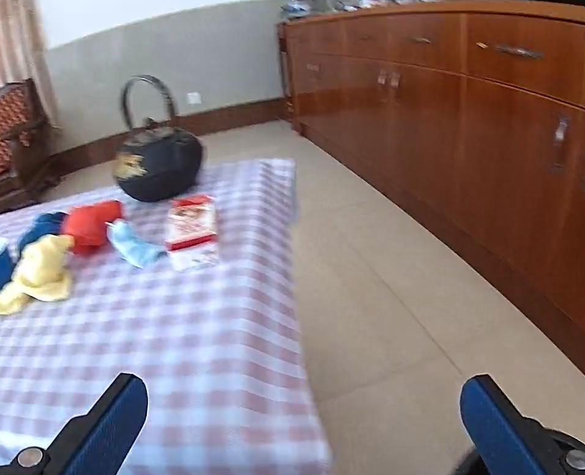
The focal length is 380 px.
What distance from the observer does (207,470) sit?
20.0 cm

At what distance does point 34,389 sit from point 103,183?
2174mm

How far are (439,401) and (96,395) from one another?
26.24 inches

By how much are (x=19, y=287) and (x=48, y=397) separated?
17.5 cm

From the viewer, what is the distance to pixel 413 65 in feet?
3.445

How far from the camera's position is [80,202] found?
2.036ft

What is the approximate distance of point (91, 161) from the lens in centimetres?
253.9

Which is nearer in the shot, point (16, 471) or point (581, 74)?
point (16, 471)

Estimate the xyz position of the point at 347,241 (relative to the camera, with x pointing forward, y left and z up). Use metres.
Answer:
(1.240, -0.184, -0.012)

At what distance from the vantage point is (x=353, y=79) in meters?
1.473

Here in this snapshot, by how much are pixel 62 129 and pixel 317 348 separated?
259.0cm

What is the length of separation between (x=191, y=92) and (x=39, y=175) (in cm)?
123.0

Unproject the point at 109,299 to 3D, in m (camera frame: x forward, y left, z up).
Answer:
(0.348, 0.188, -0.060)

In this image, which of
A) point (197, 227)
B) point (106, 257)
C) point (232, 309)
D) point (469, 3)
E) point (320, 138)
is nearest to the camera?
point (232, 309)

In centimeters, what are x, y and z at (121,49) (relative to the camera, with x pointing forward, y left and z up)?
(224.4, 121.5, 135.8)

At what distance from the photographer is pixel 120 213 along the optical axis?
47.0cm

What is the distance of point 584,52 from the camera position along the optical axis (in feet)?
1.585

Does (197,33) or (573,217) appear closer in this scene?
(573,217)

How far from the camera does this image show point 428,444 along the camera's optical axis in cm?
59.9

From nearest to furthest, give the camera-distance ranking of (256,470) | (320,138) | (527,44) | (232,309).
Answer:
(256,470)
(232,309)
(527,44)
(320,138)

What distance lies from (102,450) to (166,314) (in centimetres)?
25.5

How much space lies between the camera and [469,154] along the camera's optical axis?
0.923 meters

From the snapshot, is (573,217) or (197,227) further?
(573,217)
